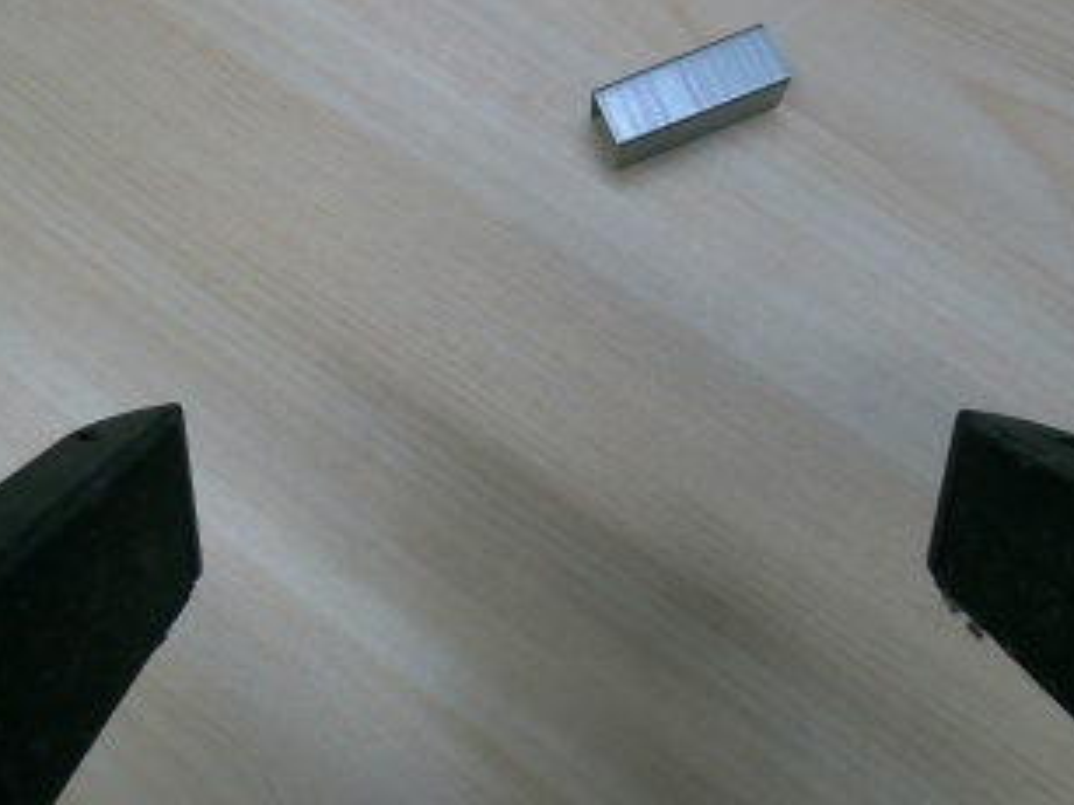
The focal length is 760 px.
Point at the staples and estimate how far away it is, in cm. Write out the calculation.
Location: (690, 96)
Edges: (604, 130), (783, 59)
Size in pixels = √((783 − 604)² + (130 − 59)²) = 193 px
True size ≈ 3.5 cm
Distance from the camera = focal length × true size / size in pixels = 760 × 3.5 / 193 = 13.8 cm
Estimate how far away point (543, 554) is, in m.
0.14
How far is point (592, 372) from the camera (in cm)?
14.2
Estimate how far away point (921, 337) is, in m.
0.14
